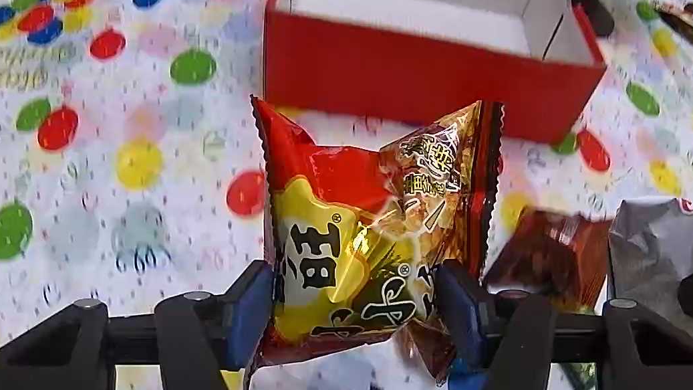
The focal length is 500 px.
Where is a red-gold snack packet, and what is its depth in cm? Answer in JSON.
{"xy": [361, 223], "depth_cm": 14.8}
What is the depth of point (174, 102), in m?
0.430
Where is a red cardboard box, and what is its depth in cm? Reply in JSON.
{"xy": [406, 36], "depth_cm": 36.3}
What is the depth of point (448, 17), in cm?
56.4
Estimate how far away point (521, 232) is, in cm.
34.6
